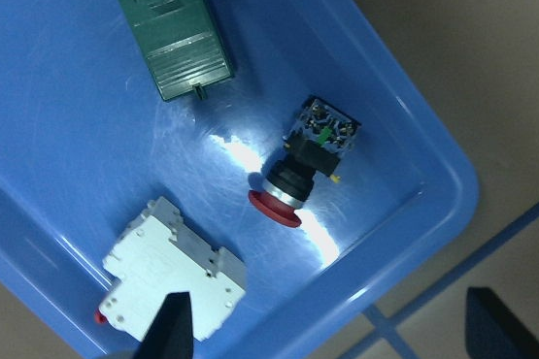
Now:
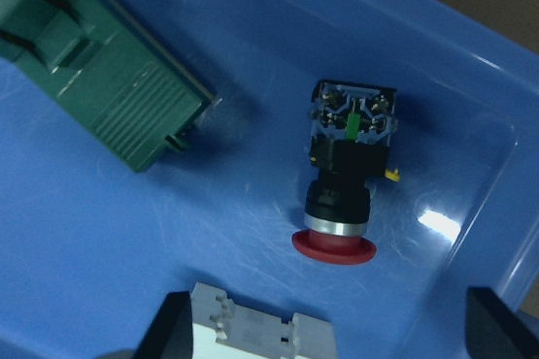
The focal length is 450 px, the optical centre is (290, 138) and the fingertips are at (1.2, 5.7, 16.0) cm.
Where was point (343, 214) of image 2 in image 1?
[292, 190]
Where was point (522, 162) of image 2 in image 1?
[418, 206]
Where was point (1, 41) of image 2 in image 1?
out of view
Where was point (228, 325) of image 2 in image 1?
[178, 233]
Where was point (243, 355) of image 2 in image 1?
[183, 256]
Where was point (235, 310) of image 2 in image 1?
[182, 226]
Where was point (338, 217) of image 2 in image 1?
[288, 190]
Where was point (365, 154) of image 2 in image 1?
[324, 157]
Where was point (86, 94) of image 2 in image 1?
[154, 32]
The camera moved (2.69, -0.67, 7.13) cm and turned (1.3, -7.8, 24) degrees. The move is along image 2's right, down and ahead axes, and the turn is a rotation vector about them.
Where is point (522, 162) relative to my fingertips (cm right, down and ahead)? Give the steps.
Match in image 1: (418, 206)
Lens distortion: small
Without the rotation = (418, 206) rotated by (-1.3, 7.8, -24) degrees = (506, 146)
Shift in x = 506 - 522 = -16 px
Pixels from centre = 506 - 290 = 216 px
Depth = (focal length · move right - pixels from centre · move ahead) / shift = (450 · 2.69 - 216 · 7.13) / (-16) = (1210.5 - 1540.08) / (-16) = -329.58 / (-16) = 20.6 cm
Right of the camera = (x - centre x) · depth / focal length = (522 - 290) · 20.6 / 450 = 10.6 cm
Down from the camera = (y - centre y) · depth / focal length = (162 - 138) · 20.6 / 450 = 1.1 cm
Offset = (right, down, depth) - fingertips = (10.6, 1.1, 20.6) - (1.2, 5.7, 16.0) = (9.4, -4.6, 4.6) cm
Between the fingers? no
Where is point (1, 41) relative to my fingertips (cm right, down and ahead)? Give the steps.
Match in image 1: out of view, so can't triangulate
Depth ≈ 17.1 cm
Right of the camera = (x - centre x) · depth / focal length = (1 - 290) · 17.1 / 450 = -11.0 cm
Down from the camera = (y - centre y) · depth / focal length = (41 - 138) · 17.1 / 450 = -3.7 cm
Offset = (right, down, depth) - fingertips = (-11.0, -3.7, 17.1) - (1.2, 5.7, 16.0) = (-12.2, -9.4, 1.1) cm
Between the fingers? no
